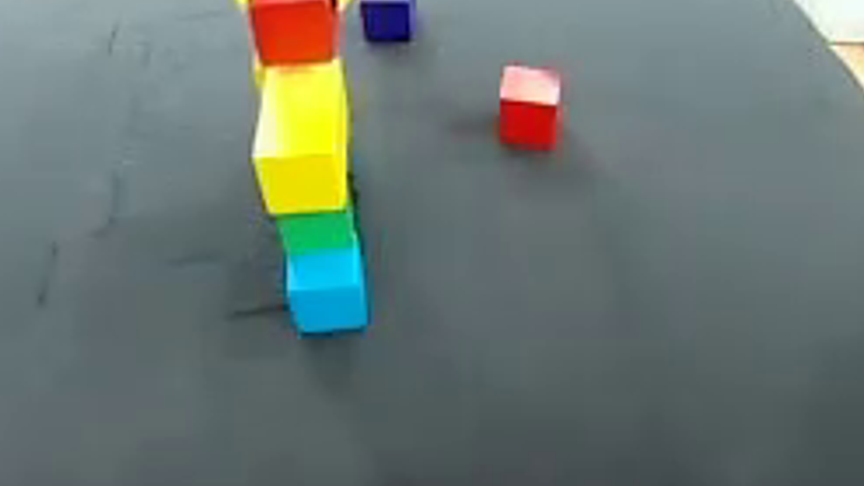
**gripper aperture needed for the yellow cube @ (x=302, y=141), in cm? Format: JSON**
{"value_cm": 3.4}

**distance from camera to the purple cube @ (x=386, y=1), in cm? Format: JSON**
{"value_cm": 42.7}

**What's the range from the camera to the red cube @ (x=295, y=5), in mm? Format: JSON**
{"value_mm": 264}

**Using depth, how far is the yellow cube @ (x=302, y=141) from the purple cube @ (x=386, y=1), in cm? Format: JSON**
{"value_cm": 20.6}

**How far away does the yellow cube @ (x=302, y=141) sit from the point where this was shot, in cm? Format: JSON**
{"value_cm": 26.6}

